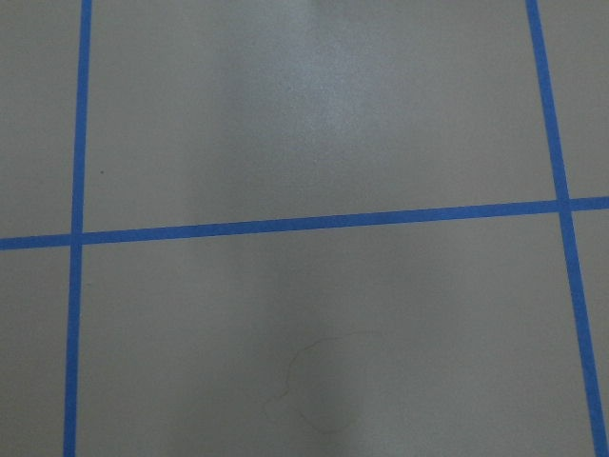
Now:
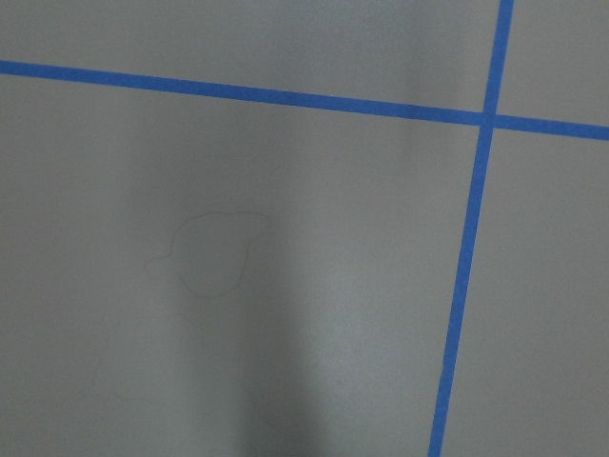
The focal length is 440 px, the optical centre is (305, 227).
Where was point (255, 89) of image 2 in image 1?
[345, 216]
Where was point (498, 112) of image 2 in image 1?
[571, 197]
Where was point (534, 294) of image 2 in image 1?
out of view
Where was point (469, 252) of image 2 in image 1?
[586, 333]
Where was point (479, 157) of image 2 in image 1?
[566, 240]
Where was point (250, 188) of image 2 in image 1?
[357, 309]
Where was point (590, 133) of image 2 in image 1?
out of view
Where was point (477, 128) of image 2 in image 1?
[556, 214]
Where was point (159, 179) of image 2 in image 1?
[266, 316]
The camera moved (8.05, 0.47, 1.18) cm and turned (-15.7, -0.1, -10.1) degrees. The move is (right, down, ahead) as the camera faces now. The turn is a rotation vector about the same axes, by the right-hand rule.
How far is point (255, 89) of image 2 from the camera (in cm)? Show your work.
Same point in image 1: (345, 216)
Lens distortion: small
Corrected for the turn = (345, 216) rotated by (15.7, 0.1, 10.1) degrees = (360, 100)
Disparity in x = 360 − 255 = 105 px
Pixels from centre = 360 − 305 = 55 px
Depth = (focal length × move right − pixels from centre × move ahead) / disparity = (440 × 8.05 − 55 × 1.18) / 105 = (3542 − 64.9) / 105 = 3477.1 / 105 = 33.1 cm
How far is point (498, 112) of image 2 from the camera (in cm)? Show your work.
Same point in image 1: (571, 197)
Lens distortion: small
Corrected for the turn = (571, 197) rotated by (15.7, 0.1, 10.1) degrees = (596, 122)
Disparity in x = 596 − 498 = 98 px
Pixels from centre = 596 − 305 = 291 px
Depth = (focal length × move right − pixels from centre × move ahead) / disparity = (440 × 8.05 − 291 × 1.18) / 98 = (3542 − 343.38) / 98 = 3198.62 / 98 = 32.6 cm
